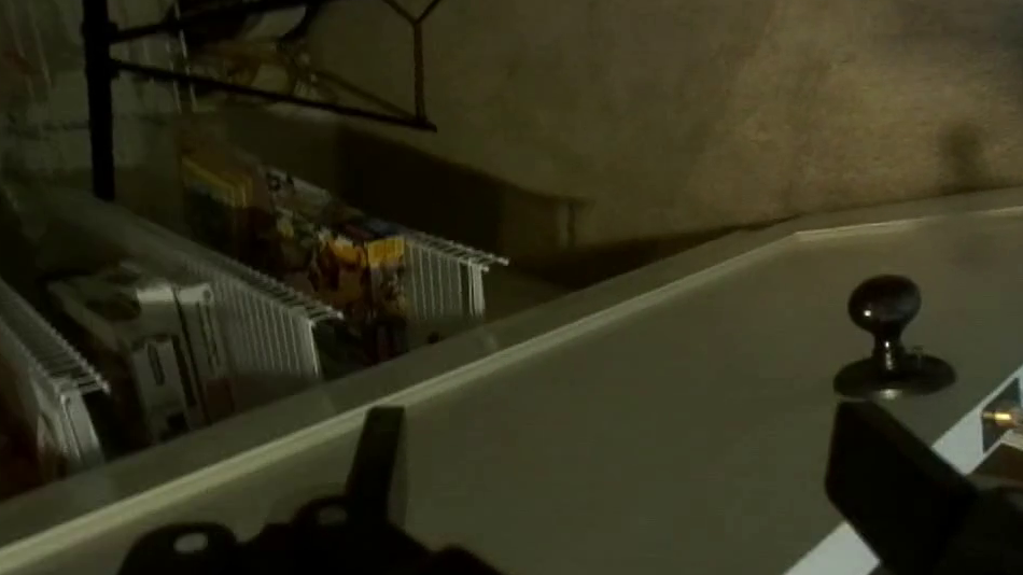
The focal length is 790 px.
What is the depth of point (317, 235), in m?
1.38
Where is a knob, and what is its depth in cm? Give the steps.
Location: (899, 370)
Opposite edges: (894, 276), (894, 396)
Apparent span = 396 - 276 = 120 px
True span ≈ 7.5 cm
Depth = focal length × true span / apparent span = 790 × 7.5 / 120 = 49.4 cm
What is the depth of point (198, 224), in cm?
196.0
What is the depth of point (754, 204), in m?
1.58
